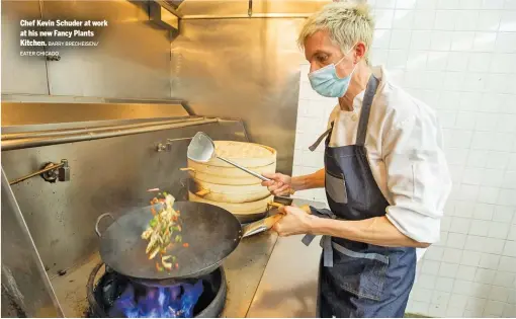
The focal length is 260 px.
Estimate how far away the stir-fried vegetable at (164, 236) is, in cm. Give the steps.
Edge pixels: (154, 197), (172, 269)
Physical span ≈ 26.9 cm
Span in the image = √((172 − 154)² + (269 − 197)²) = 74 px
Depth = focal length × physical span / span in the image = 260 × 26.9 / 74 = 94.5 cm
